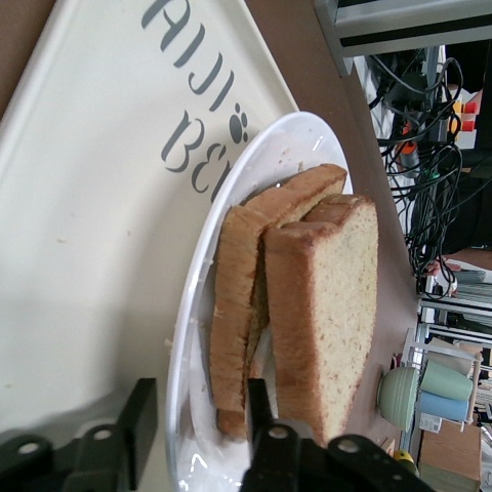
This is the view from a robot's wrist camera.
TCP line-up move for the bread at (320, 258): 1.9 in to the right / 2.3 in up
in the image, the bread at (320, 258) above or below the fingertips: above
